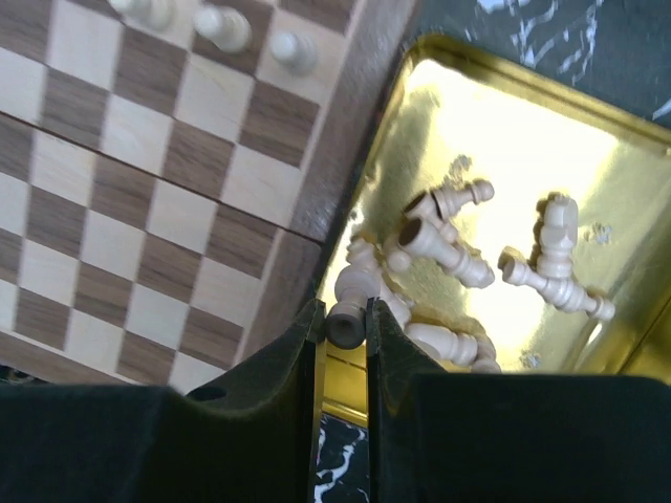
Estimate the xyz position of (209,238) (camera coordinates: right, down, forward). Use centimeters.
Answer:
(-6.1, -0.6, 22.6)

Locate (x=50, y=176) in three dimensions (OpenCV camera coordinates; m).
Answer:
(-0.137, -0.036, 0.230)

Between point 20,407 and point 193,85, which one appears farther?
point 193,85

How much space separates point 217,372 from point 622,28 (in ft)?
0.844

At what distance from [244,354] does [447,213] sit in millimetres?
128

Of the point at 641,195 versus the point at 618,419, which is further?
the point at 641,195

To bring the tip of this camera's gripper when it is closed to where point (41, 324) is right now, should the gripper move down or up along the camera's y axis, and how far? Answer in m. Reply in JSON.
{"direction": "down", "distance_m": 0.021}

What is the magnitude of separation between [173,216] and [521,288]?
0.583 feet

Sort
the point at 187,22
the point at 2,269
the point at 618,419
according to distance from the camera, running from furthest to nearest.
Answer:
1. the point at 2,269
2. the point at 187,22
3. the point at 618,419

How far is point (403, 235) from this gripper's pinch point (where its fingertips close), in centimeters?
7.1

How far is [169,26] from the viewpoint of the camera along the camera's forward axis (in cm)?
19.9

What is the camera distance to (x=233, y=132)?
20.8 cm

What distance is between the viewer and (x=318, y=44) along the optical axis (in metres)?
0.191

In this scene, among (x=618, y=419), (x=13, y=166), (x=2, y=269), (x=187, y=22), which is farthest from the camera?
(x=2, y=269)

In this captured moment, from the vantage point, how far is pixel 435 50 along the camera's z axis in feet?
0.653

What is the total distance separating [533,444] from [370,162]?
198 mm

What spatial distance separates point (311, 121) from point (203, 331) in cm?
12.3

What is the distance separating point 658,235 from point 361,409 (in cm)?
18.3

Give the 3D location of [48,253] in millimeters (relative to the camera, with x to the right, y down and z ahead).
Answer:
(-147, 1, 245)

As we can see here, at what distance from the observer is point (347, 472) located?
289mm

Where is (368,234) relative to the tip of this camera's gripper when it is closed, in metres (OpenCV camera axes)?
(0.014, -0.028, 0.083)

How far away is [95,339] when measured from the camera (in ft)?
0.843

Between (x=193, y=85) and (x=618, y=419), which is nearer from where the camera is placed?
(x=618, y=419)

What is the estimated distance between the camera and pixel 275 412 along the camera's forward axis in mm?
63

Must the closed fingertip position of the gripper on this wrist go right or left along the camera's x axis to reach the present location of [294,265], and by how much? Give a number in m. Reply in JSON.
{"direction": "left", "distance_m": 0.023}

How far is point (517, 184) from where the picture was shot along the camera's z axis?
0.213 meters

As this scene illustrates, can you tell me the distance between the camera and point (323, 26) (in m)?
0.188
